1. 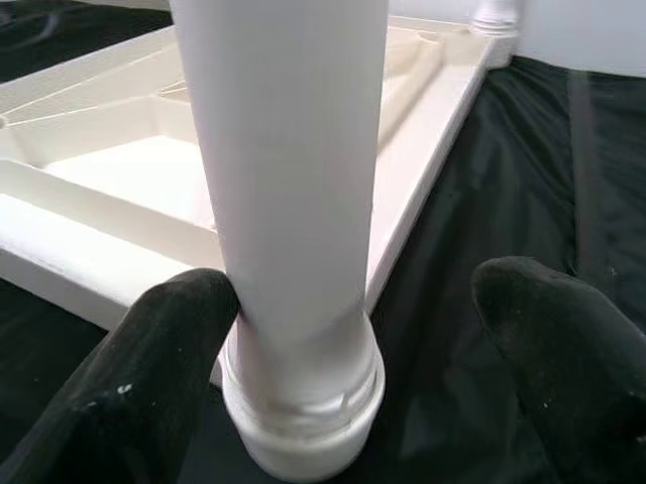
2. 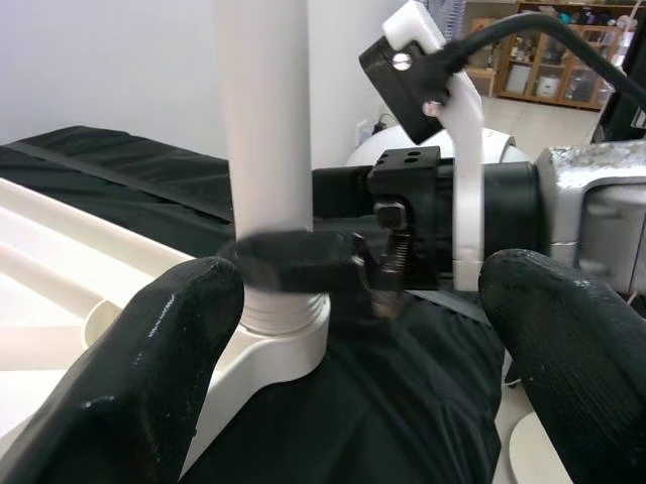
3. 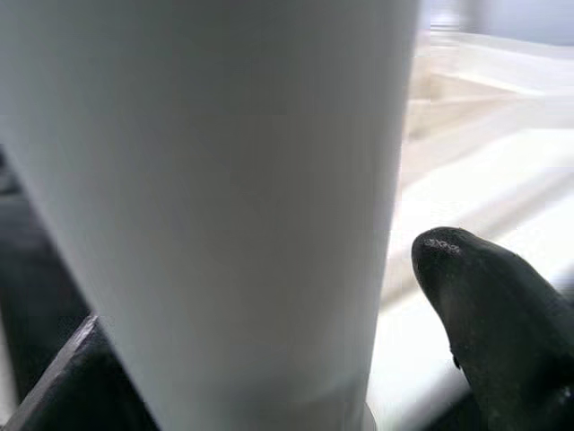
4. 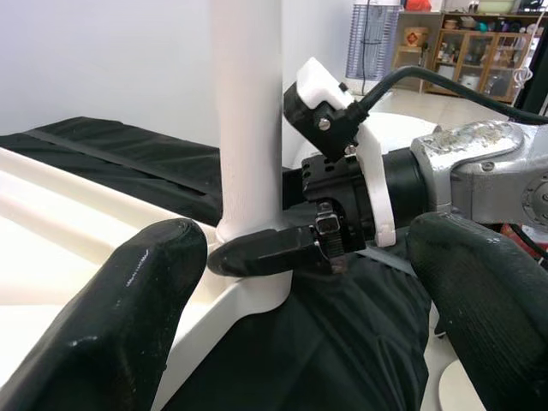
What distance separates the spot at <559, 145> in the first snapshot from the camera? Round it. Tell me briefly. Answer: About 32 centimetres.
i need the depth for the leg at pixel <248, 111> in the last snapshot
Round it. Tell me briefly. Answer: 17 centimetres or so.
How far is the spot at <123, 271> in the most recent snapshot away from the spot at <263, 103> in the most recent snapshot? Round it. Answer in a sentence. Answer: I'd say 12 centimetres.
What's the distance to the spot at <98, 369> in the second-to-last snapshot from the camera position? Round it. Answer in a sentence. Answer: That's 6 centimetres.
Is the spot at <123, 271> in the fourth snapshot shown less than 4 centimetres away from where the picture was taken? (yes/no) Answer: no
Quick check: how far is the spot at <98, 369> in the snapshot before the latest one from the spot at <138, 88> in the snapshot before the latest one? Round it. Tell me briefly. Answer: Roughly 5 centimetres.
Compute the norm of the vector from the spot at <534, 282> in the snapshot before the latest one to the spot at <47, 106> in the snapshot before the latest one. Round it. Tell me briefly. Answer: Straight line: 9 centimetres.
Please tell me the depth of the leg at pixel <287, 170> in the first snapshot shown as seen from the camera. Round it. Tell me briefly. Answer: 7 centimetres or so.
